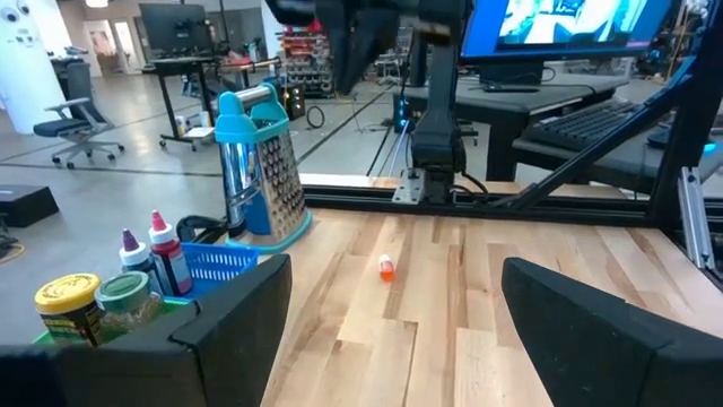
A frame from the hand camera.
The surface at (384, 372) and the surface at (59, 41): how much farther off is the second one?
~416cm
which is nearer, the surface at (607, 60) or the surface at (101, 257)
the surface at (607, 60)
Hey, which is nearer the camera, the surface at (127, 91) or the surface at (590, 50)?
the surface at (590, 50)
Camera-to-surface at (26, 252) range?
~229cm
